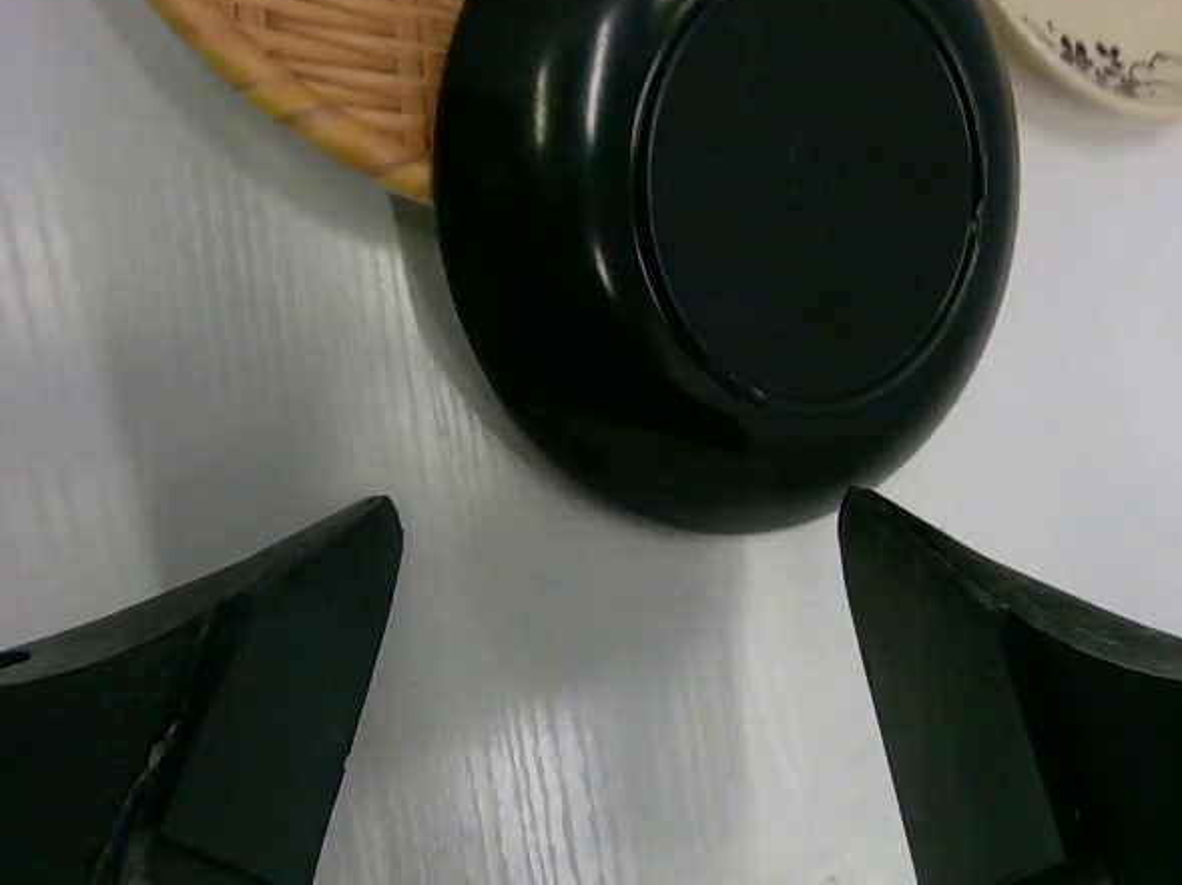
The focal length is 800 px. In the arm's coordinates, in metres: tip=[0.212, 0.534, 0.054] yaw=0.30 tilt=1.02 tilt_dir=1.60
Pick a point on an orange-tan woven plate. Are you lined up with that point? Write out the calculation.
Orange-tan woven plate: at (302, 23)
Spot straight below the gripper: (576, 507)
Offset right in the picture ≈ -0.057 m
Offset up in the picture ≈ 0.090 m
Picture right, in the arm's axes = (cos(yaw), sin(yaw)) = (cos(0.30), sin(0.30)) = (0.955, 0.296)
Picture up, in the arm's axes = (-sin(yaw), cos(yaw)) = (-0.296, 0.955)
Move = offset right · picture right + offset up · picture up = -0.057 · (0.955, 0.296) + 0.090 · (-0.296, 0.955) = (-0.081, 0.069) m
Goal = tip + move = (0.212, 0.534) + (-0.081, 0.069) = (0.131, 0.603) m
Length of the move = √((-0.081)² + 0.069²) = 0.106 m
Lined up (within 0.02 m)? 0.106 ≥ 0.02, so no
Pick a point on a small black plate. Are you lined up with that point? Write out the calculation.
Small black plate: at (783, 183)
Spot straight below the gripper: (576, 507)
Offset right in the picture ≈ 0.025 m
Offset up in the picture ≈ 0.059 m
Picture right, in the arm's axes = (cos(yaw), sin(yaw)) = (cos(0.30), sin(0.30)) = (0.955, 0.296)
Picture up, in the arm's axes = (-sin(yaw), cos(yaw)) = (-0.296, 0.955)
Move = offset right · picture right + offset up · picture up = 0.025 · (0.955, 0.296) + 0.059 · (-0.296, 0.955) = (0.006, 0.064) m
Goal = tip + move = (0.212, 0.534) + (0.006, 0.064) = (0.218, 0.598) m
Length of the move = √(0.006² + 0.064²) = 0.064 m
Lined up (within 0.02 m)? 0.064 ≥ 0.02, so no
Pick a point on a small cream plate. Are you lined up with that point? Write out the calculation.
Small cream plate: at (1124, 3)
Spot straight below the gripper: (576, 507)
Offset right in the picture ≈ 0.171 m
Offset up in the picture ≈ 0.148 m
Picture right, in the arm's axes = (cos(yaw), sin(yaw)) = (cos(0.30), sin(0.30)) = (0.955, 0.296)
Picture up, in the arm's axes = (-sin(yaw), cos(yaw)) = (-0.296, 0.955)
Move = offset right · picture right + offset up · picture up = 0.171 · (0.955, 0.296) + 0.148 · (-0.296, 0.955) = (0.119, 0.192) m
Goal = tip + move = (0.212, 0.534) + (0.119, 0.192) = (0.331, 0.726) m
Length of the move = √(0.119² + 0.192²) = 0.226 m
Lined up (within 0.02 m)? 0.226 ≥ 0.02, so no
